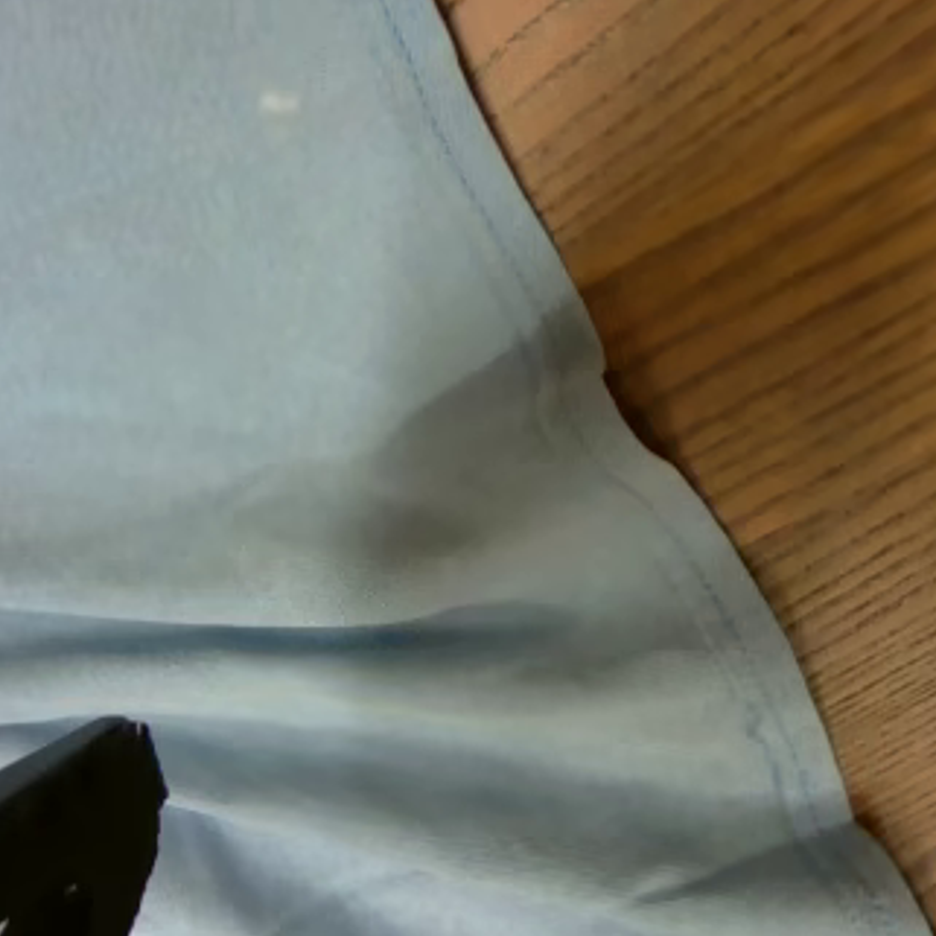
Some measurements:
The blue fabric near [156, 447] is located 15 centimeters from the end effector's fingertips.
